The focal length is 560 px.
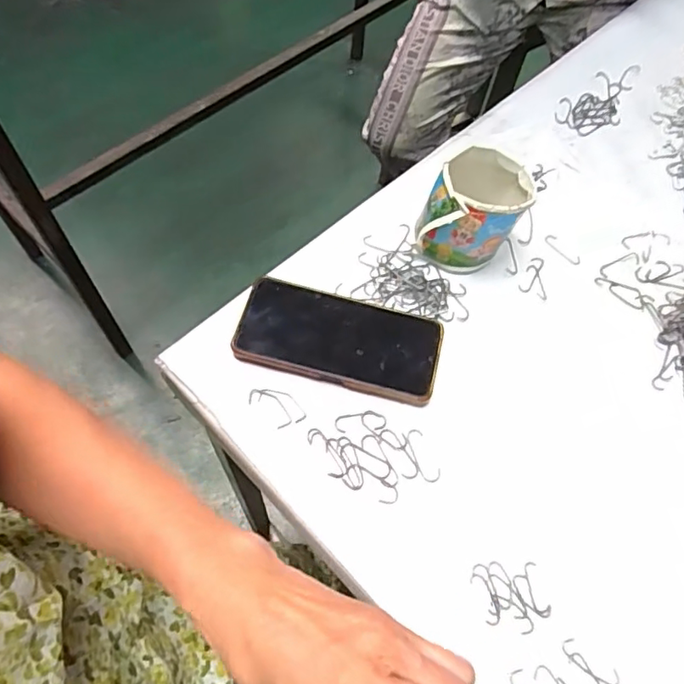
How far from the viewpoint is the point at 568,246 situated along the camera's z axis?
0.56m

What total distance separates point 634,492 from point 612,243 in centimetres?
24.9

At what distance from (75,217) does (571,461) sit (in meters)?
1.50

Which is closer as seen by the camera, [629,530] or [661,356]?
[629,530]

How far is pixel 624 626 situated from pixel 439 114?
34.59 inches

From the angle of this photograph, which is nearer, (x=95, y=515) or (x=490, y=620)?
(x=95, y=515)

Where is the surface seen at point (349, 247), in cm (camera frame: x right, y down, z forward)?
(0.7, -8.9, 53.4)

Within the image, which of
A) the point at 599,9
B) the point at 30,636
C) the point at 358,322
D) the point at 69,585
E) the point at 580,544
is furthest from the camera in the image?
the point at 599,9

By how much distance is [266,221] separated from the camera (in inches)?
67.41

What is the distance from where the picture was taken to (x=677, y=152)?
0.62 metres

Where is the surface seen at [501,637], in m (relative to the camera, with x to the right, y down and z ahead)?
(0.110, 0.204, 0.389)

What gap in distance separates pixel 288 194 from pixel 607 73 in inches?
46.18

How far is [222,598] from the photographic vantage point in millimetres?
270

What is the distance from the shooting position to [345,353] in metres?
0.47

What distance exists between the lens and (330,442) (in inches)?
17.51

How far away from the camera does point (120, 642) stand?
14.56 inches

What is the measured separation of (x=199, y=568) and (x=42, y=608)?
0.09 meters

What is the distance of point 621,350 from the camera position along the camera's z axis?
503 mm

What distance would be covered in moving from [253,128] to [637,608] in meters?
1.66

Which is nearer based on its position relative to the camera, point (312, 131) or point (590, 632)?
point (590, 632)

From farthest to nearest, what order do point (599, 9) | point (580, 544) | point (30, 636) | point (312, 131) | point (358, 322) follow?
point (312, 131), point (599, 9), point (358, 322), point (580, 544), point (30, 636)

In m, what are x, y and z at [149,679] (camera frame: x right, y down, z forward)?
(-0.128, 0.224, 0.375)

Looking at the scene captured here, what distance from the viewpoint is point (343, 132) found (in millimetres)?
1813
